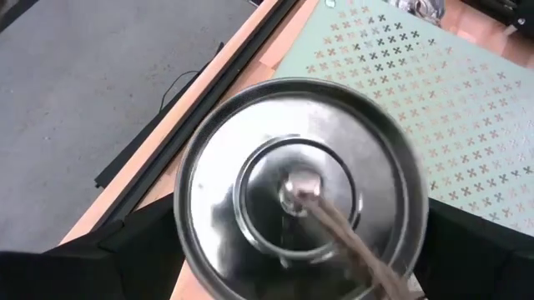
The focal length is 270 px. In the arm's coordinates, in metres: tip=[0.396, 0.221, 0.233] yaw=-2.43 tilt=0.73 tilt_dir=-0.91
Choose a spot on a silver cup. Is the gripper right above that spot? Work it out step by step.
Silver cup: at (299, 191)
Going straight down, the gripper lands at: (293, 200)
Offset right in the image ≈ -0.002 m
Offset up in the image ≈ -0.002 m
Image right, in the arm's axes = (cos(yaw), sin(yaw)) = (cos(-2.43), sin(-2.43)) = (-0.757, -0.653)
Image up, in the arm's axes = (-sin(yaw), cos(yaw)) = (0.653, -0.757)
Move = offset right × image right + offset up × image up = -0.002 × (-0.757, -0.653) + (-0.002) × (0.653, -0.757) = (0.000, 0.003) m
Target = tip + move = (0.396, 0.221) + (0.000, 0.003) = (0.396, 0.224) m
Distance to move = √(0.000² + 0.003²) = 0.003 m
Lined up (within 0.02 m)? 0.003 < 0.02, so yes
